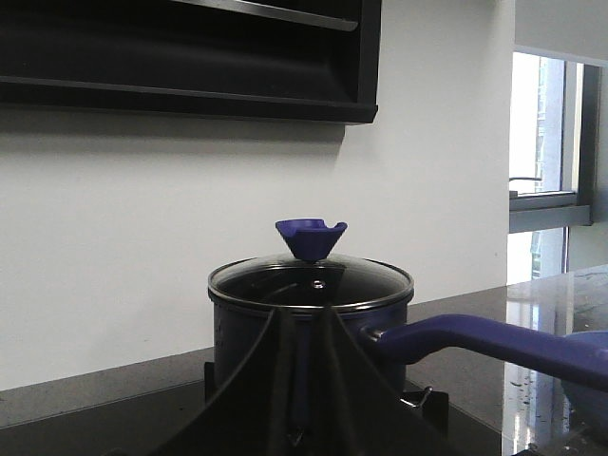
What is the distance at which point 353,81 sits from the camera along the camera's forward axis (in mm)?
617

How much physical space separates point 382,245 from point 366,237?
0.03 m

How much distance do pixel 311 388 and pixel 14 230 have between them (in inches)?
20.06

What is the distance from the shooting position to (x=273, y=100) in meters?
0.56

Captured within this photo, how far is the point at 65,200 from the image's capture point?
52.2 centimetres

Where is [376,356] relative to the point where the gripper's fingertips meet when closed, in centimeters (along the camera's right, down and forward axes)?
(4.9, 6.6, 19.9)

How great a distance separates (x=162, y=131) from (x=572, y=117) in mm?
1358

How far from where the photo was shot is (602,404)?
399 millimetres

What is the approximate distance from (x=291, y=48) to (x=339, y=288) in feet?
1.20

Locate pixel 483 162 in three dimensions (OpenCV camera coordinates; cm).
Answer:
(31.4, -8.1, 82.7)

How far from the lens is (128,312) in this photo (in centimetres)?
56.7

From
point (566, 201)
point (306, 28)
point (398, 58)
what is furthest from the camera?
point (566, 201)

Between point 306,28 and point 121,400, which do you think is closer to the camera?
point 121,400

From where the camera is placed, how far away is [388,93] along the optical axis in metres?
0.72

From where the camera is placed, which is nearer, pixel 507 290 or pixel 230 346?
pixel 230 346

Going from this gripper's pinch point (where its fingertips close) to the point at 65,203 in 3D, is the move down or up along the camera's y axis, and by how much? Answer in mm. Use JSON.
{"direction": "up", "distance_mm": 39}

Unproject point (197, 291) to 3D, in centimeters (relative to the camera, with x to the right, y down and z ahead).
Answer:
(-13.8, 10.6, 60.4)

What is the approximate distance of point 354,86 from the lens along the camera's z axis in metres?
0.62

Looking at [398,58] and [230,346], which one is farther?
[398,58]

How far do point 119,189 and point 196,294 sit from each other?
0.536 feet

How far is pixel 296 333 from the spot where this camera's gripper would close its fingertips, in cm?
2.2

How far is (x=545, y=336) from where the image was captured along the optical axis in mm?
237

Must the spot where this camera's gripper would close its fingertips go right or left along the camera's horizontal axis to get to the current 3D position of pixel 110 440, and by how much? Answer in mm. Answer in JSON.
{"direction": "left", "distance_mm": 173}

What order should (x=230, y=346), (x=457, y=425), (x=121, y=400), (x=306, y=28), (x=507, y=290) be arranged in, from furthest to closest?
(x=507, y=290), (x=306, y=28), (x=121, y=400), (x=457, y=425), (x=230, y=346)

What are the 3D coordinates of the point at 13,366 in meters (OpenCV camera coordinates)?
(-0.317, 0.171, 0.516)

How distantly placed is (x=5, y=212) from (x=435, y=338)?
0.45 meters

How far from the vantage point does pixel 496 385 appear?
0.51 meters
